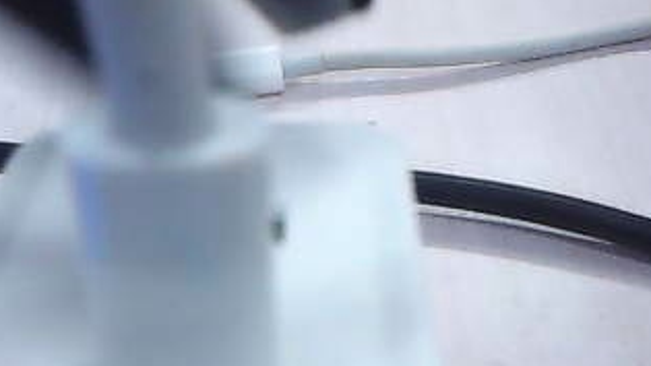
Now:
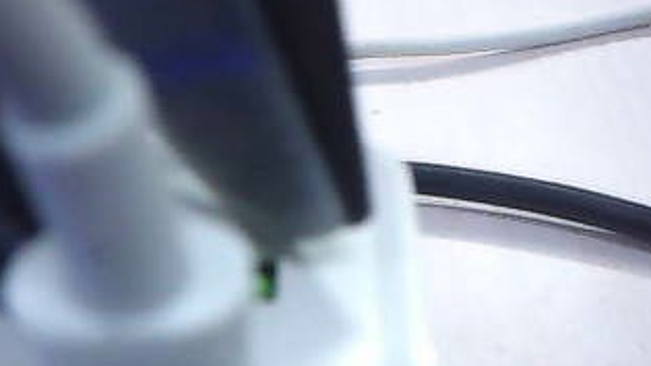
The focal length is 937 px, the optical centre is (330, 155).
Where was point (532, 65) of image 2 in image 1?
[529, 77]
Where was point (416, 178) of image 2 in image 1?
[416, 186]
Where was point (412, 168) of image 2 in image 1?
[412, 176]
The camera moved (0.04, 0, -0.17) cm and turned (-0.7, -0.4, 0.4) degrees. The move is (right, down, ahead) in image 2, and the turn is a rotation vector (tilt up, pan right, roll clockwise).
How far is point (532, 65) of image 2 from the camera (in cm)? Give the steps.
Match in image 1: (529, 77)
Lens distortion: small
With the camera's turn undone = (529, 77) rotated by (0.7, 0.4, -0.4) degrees = (535, 64)
Shift in x = 535 − 532 = 3 px, too small to triangulate
Depth ≈ 23.9 cm
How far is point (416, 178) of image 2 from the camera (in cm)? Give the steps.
Match in image 1: (416, 186)
Lens distortion: small
With the camera's turn undone = (416, 186) rotated by (0.7, 0.4, -0.4) degrees = (423, 174)
Shift in x = 423 − 416 = 7 px, too small to triangulate
Depth ≈ 20.9 cm
